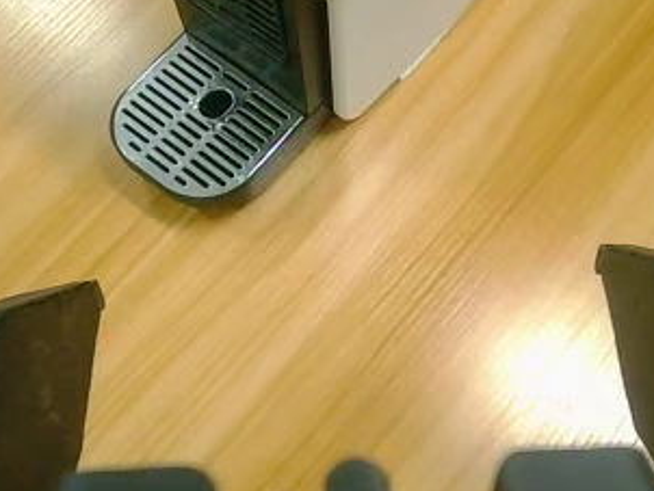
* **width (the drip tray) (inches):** 3.4
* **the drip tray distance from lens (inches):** 12.8
